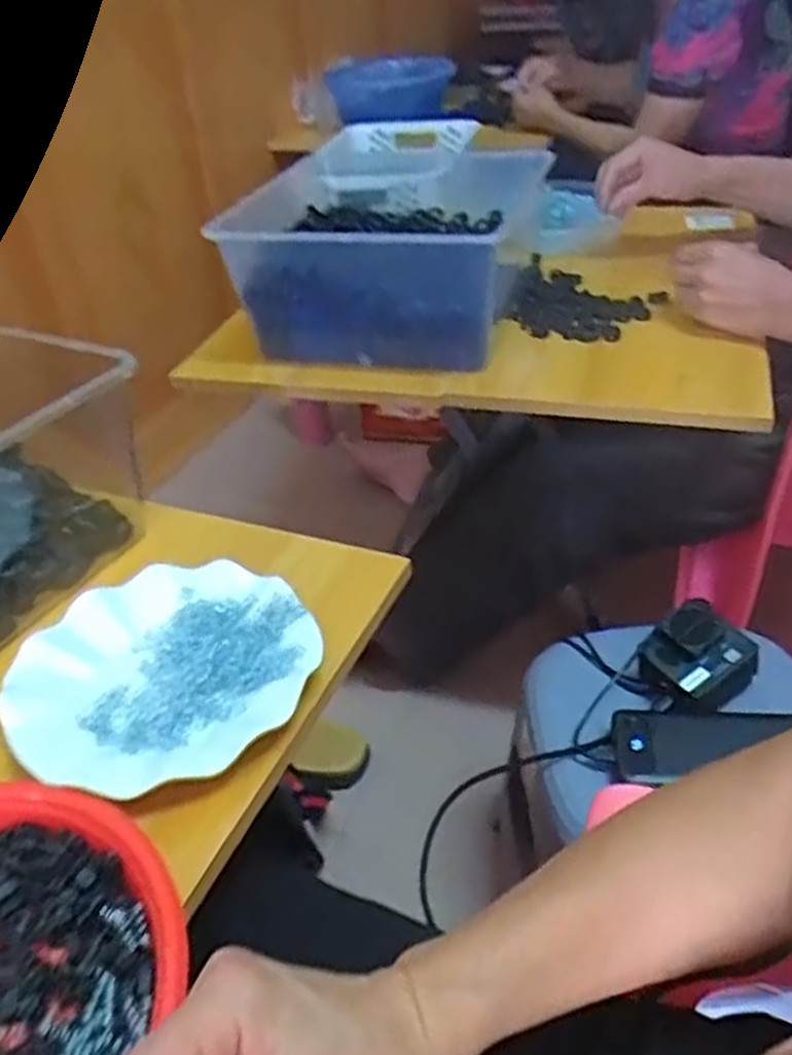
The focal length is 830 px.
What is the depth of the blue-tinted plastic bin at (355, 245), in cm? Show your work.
Endpoints: (201, 232), (523, 232)
Real span: about 36.0 cm
Apparent span = 523 - 201 = 322 px
Depth = focal length * real span / apparent span = 830 * 36.0 / 322 = 92.8 cm
